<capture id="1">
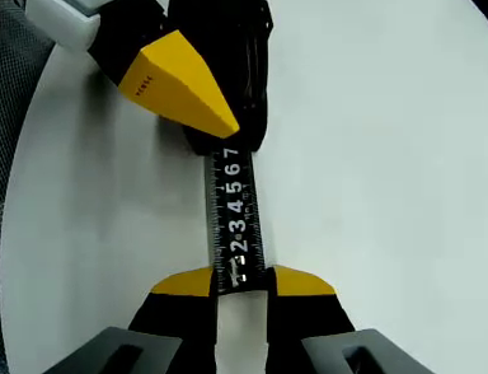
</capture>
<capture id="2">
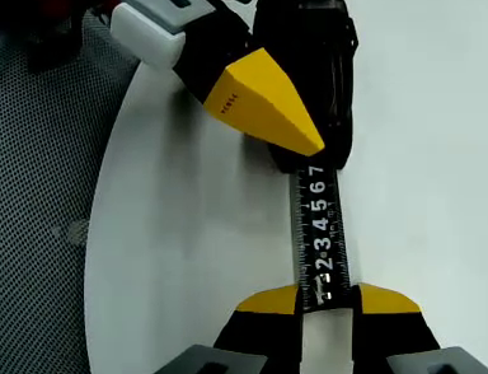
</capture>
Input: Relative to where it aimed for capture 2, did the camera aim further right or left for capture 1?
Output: right
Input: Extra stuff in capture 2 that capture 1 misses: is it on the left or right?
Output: left
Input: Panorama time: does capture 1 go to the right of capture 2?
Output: yes
